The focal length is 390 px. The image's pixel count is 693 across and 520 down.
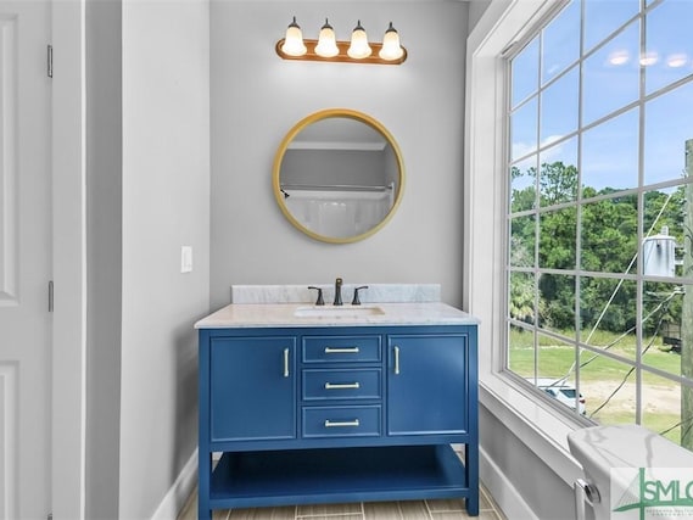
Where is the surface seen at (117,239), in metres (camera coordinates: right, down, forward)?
(-0.72, -0.07, 1.24)

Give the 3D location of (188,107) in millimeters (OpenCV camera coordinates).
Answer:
(-740, -712, 1829)

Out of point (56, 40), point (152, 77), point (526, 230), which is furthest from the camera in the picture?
point (526, 230)

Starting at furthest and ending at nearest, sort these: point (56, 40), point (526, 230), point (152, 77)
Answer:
1. point (526, 230)
2. point (152, 77)
3. point (56, 40)

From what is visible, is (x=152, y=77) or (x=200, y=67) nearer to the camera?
(x=152, y=77)

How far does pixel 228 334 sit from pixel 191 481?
84cm

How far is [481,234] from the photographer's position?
2.13 meters

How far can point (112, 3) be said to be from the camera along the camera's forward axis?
1229mm

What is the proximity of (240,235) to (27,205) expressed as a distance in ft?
3.48

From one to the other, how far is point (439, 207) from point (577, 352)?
42.1 inches

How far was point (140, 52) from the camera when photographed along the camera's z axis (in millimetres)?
1362

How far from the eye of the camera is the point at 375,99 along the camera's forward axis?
222 cm

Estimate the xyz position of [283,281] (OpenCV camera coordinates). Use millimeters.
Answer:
(-358, 124, 2208)

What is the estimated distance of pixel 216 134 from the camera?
7.10 feet

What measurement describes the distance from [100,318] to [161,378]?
43cm

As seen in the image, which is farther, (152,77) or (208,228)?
(208,228)

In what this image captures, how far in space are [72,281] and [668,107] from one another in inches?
72.2

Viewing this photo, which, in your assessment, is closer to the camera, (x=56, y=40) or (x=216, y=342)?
(x=56, y=40)

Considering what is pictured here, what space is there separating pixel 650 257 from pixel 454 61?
1577mm

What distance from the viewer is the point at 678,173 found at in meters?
1.09

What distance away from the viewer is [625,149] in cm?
127

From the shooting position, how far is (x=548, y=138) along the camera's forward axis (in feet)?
5.59

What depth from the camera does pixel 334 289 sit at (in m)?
2.21
